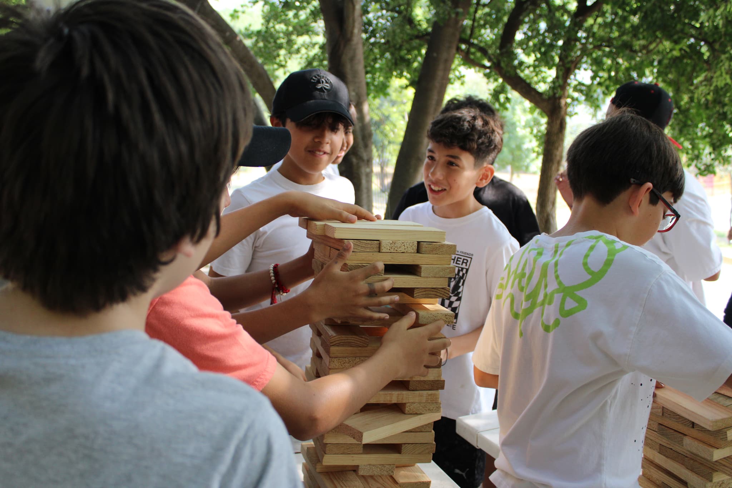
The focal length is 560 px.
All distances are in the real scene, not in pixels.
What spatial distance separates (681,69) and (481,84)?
60.4 m

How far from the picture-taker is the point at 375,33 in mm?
8281

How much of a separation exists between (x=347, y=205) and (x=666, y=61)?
7314mm

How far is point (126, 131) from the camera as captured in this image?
0.73 m

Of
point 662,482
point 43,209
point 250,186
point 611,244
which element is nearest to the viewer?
point 43,209

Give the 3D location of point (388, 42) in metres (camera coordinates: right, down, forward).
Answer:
(0.33, -2.96, 8.15)

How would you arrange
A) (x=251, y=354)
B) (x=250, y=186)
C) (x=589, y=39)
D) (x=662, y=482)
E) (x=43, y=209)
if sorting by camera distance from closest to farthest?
(x=43, y=209) → (x=251, y=354) → (x=662, y=482) → (x=250, y=186) → (x=589, y=39)

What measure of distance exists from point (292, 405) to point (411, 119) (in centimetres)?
616

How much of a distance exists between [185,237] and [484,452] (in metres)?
2.72

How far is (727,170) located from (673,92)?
17.8 meters

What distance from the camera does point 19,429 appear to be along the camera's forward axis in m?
0.76

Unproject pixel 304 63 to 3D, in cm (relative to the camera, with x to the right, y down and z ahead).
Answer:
(-103, -300, 927)

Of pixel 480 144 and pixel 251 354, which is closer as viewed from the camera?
pixel 251 354

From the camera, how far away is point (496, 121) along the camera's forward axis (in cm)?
345

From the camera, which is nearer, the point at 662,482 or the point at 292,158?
the point at 662,482

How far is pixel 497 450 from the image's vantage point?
7.63 feet

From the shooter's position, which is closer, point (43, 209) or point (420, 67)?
point (43, 209)

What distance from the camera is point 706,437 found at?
2.00 metres

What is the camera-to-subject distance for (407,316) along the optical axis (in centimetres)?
167

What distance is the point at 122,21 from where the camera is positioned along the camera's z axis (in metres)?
0.78

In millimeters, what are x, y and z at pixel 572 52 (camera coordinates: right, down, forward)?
(2845, -2636, 7648)

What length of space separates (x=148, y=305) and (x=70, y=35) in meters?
0.45

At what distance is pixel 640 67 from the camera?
748 cm
